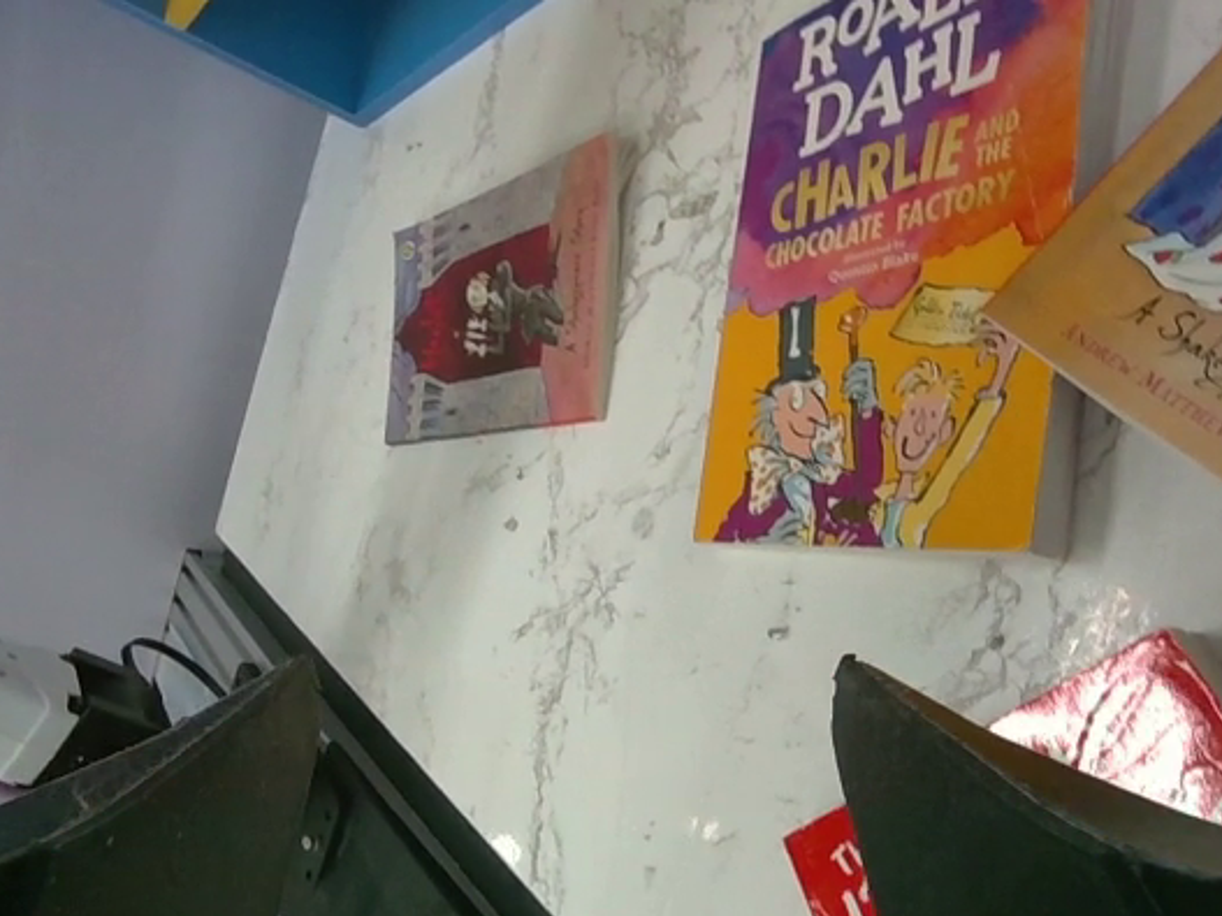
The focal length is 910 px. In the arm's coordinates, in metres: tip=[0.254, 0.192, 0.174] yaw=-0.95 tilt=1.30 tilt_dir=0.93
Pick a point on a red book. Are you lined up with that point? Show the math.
Red book: at (1142, 720)
Going straight down, the gripper lands at: (1006, 741)
Gap right in the image ≈ 0.042 m
Gap up in the image ≈ 0.001 m
Image right, in the arm's axes = (cos(yaw), sin(yaw)) = (cos(-0.95), sin(-0.95)) = (0.582, -0.813)
Image up, in the arm's axes = (-sin(yaw), cos(yaw)) = (0.813, 0.582)
Move = gap right × image right + gap up × image up = 0.042 × (0.582, -0.813) + 0.001 × (0.813, 0.582) = (0.025, -0.034) m
New position = tip + move = (0.254, 0.192) + (0.025, -0.034) = (0.279, 0.158) m
Distance to move = √(0.025² + (-0.034)²) = 0.042 m
Lined up (within 0.02 m)? 0.042 ≥ 0.02, so no
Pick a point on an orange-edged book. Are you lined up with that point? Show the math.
Orange-edged book: at (1179, 300)
Going straight down, the gripper lands at: (1006, 741)
Gap right in the image ≈ 0.068 m
Gap up in the image ≈ 0.094 m
Image right, in the arm's axes = (cos(yaw), sin(yaw)) = (cos(-0.95), sin(-0.95)) = (0.582, -0.813)
Image up, in the arm's axes = (-sin(yaw), cos(yaw)) = (0.813, 0.582)
Move = gap right × image right + gap up × image up = 0.068 × (0.582, -0.813) + 0.094 × (0.813, 0.582) = (0.116, -0.001) m
New position = tip + move = (0.254, 0.192) + (0.116, -0.001) = (0.370, 0.191) m
Distance to move = √(0.116² + (-0.001)²) = 0.116 m
Lined up (within 0.02 m)? 0.116 ≥ 0.02, so no
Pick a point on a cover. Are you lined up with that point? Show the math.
Cover: at (504, 311)
Going straight down, the gripper lands at: (1006, 741)
Gap right in the image ≈ -0.216 m
Gap up in the image ≈ 0.232 m
Image right, in the arm's axes = (cos(yaw), sin(yaw)) = (cos(-0.95), sin(-0.95)) = (0.582, -0.813)
Image up, in the arm's axes = (-sin(yaw), cos(yaw)) = (0.813, 0.582)
Move = gap right × image right + gap up × image up = -0.216 × (0.582, -0.813) + 0.232 × (0.813, 0.582) = (0.063, 0.311) m
New position = tip + move = (0.254, 0.192) + (0.063, 0.311) = (0.317, 0.503) m
Distance to move = √(0.063² + 0.311²) = 0.317 m
Lined up (within 0.02 m)? 0.317 ≥ 0.02, so no
